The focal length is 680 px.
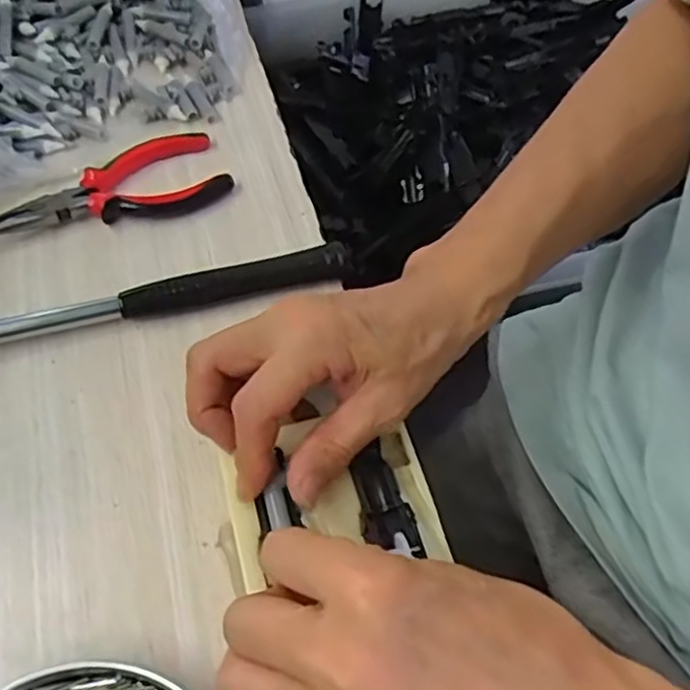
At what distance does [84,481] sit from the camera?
1.067ft

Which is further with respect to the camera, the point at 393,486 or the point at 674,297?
the point at 674,297

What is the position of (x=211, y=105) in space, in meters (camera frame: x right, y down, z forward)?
(-0.094, -0.168, 0.468)

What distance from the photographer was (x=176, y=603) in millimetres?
301

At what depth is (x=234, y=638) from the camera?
234 millimetres

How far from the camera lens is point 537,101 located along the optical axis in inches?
25.20

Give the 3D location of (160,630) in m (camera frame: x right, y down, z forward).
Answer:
(-0.082, 0.125, 0.293)

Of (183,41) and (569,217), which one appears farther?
(183,41)

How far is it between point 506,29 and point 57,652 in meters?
0.679

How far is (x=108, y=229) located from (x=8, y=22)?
195 mm

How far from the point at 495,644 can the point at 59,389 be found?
0.815 ft

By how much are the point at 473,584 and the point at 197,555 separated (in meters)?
0.140

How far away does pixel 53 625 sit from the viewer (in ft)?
0.956

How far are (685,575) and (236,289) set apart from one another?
0.255m

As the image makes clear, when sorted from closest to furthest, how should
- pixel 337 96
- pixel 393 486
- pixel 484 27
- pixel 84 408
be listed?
pixel 393 486 < pixel 84 408 < pixel 337 96 < pixel 484 27

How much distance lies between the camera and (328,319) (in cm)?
29.4

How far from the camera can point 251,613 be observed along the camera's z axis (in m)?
0.235

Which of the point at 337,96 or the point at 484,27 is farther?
the point at 484,27

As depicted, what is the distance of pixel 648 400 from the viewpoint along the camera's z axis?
36.0 cm

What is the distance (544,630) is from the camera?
22.3 cm

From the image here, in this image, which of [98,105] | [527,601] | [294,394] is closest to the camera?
[527,601]

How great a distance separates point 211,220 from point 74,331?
11.2cm

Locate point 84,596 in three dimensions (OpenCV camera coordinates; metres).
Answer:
(-0.119, 0.114, 0.299)
